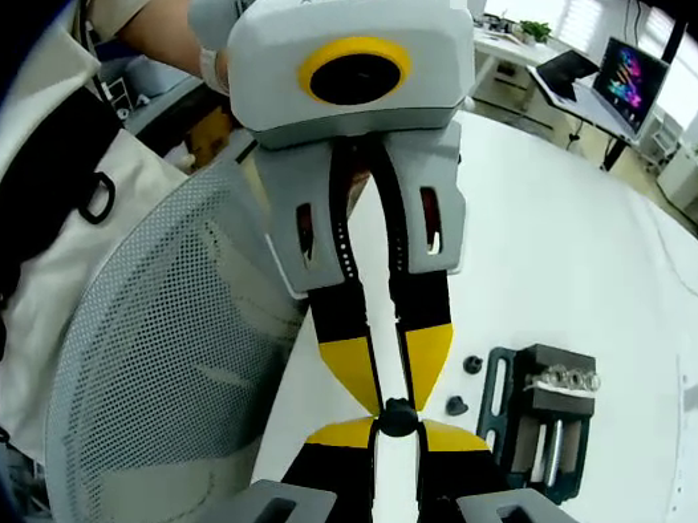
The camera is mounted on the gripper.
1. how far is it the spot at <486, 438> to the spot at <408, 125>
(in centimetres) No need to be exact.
25
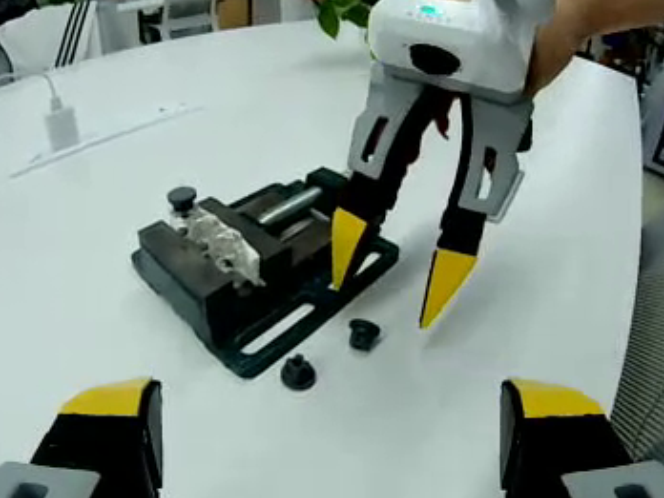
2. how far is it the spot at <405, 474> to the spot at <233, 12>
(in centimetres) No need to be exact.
580
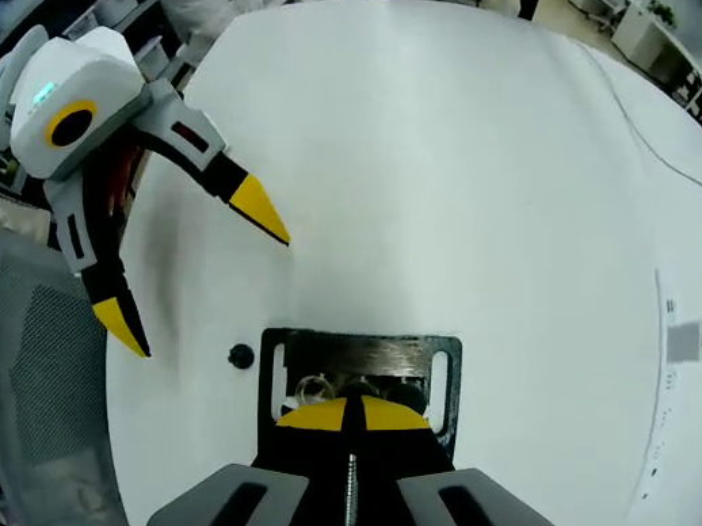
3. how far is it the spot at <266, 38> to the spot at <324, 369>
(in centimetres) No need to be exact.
42
